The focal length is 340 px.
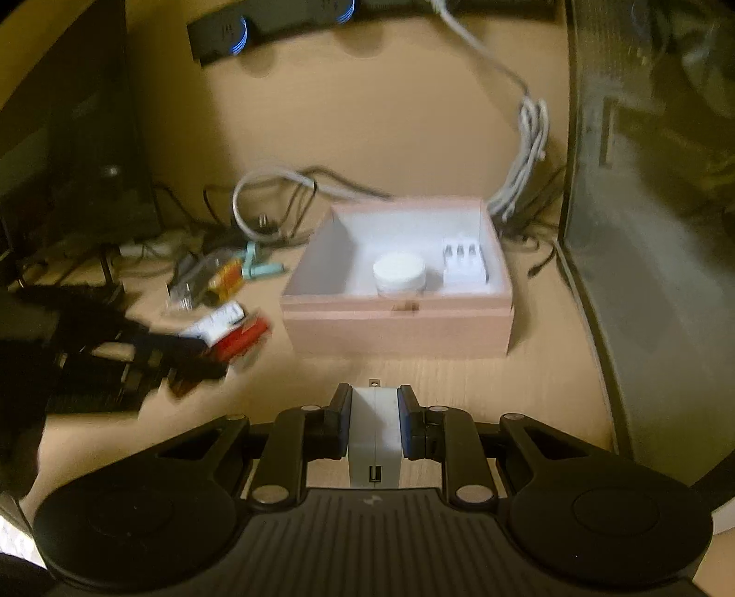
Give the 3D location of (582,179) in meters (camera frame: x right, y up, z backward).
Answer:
(0.219, 0.125, -0.291)

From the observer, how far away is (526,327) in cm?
30.9

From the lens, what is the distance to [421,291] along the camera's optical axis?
1.137ft

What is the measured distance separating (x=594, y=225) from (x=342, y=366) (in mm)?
270

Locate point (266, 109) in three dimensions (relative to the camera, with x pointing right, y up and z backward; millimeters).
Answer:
(-146, 275, -431)

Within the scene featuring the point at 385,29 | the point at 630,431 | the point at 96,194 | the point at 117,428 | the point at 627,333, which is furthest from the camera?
the point at 96,194

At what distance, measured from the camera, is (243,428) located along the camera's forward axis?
3.10 inches

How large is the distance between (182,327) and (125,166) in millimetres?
246

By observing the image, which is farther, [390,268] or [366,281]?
[366,281]

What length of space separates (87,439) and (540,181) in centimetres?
62.0

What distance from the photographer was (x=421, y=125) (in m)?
0.406

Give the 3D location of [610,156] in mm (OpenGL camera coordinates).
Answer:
(205, 124, -222)

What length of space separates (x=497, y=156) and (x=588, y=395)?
0.316m

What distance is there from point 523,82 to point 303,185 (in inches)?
13.44

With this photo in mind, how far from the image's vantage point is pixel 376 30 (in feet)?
1.101

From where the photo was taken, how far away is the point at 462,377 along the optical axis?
0.276 meters

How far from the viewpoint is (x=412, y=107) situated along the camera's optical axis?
394 mm

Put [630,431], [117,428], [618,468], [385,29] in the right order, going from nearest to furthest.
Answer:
[618,468] → [630,431] → [117,428] → [385,29]

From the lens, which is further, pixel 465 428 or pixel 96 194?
pixel 96 194

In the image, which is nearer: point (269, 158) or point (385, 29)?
point (385, 29)

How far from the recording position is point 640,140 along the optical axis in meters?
0.169

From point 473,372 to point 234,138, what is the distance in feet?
1.545

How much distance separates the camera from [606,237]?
0.239 meters
